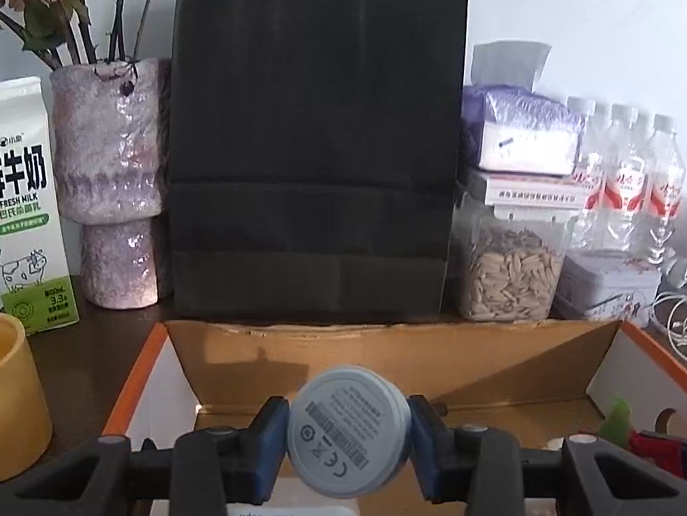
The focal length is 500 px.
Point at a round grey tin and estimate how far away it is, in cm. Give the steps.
Position in the image: (349, 430)
Edges: (345, 498), (352, 366)
Span in the image = sqrt((352 - 345)^2 + (498 - 366)^2) = 132 px
Actual span ≈ 3.6 cm
Distance from the camera = focal length * actual span / span in the image = 500 * 3.6 / 132 = 13.6 cm
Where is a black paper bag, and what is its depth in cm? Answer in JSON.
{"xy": [318, 140], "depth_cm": 41.0}
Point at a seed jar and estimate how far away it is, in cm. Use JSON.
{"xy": [511, 267], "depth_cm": 44.9}
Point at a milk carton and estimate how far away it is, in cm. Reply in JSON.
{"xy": [17, 200], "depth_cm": 35.7}
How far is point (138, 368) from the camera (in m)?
0.251
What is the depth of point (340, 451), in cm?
12.7
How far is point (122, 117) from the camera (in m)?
0.383
